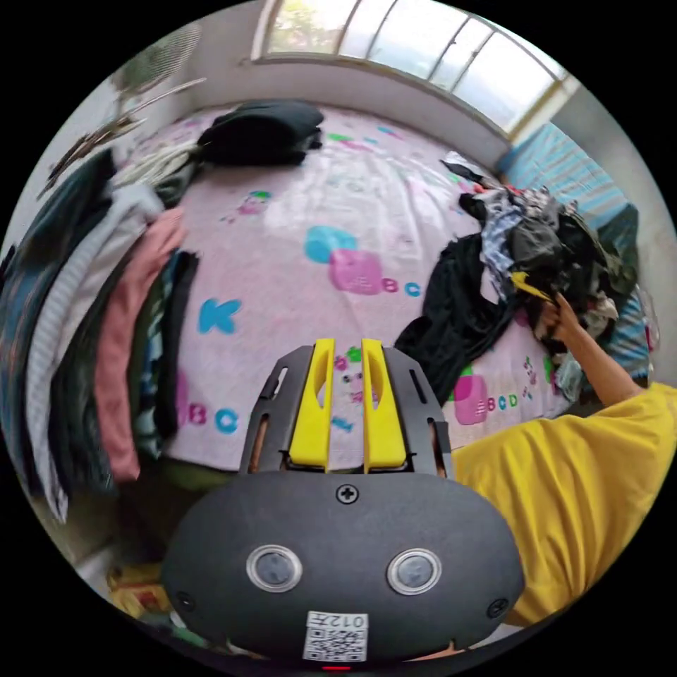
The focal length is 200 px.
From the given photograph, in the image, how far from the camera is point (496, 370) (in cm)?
53.5

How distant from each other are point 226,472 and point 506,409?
2.690 ft

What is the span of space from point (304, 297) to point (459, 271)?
542 mm

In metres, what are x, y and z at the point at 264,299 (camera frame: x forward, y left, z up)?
(0.422, 0.171, 0.102)

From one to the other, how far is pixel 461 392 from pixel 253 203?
0.828 metres

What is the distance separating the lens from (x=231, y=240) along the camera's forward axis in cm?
44.2

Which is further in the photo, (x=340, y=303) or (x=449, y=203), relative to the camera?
(x=449, y=203)

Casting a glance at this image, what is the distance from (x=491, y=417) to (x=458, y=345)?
0.861ft

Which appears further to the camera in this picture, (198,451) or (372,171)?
(372,171)

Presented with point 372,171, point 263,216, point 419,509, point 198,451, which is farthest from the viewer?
point 372,171

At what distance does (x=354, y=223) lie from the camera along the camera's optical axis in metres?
0.547

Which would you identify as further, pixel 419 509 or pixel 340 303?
pixel 340 303

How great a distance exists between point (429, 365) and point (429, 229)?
1.727 feet

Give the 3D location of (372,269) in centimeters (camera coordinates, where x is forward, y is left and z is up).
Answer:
(51.3, -8.7, 20.5)

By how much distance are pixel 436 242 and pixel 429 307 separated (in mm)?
300

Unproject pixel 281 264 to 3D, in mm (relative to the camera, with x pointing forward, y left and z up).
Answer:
(454, 147, 198)

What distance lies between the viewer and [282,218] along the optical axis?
0.493m

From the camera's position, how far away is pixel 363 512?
42mm

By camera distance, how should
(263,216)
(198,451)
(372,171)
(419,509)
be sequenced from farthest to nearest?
(372,171) > (263,216) > (198,451) > (419,509)

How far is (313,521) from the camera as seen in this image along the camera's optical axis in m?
0.040

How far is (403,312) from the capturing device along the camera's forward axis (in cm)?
49.9

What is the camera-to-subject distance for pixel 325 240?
50.4 cm

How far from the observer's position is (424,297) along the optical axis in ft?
1.729
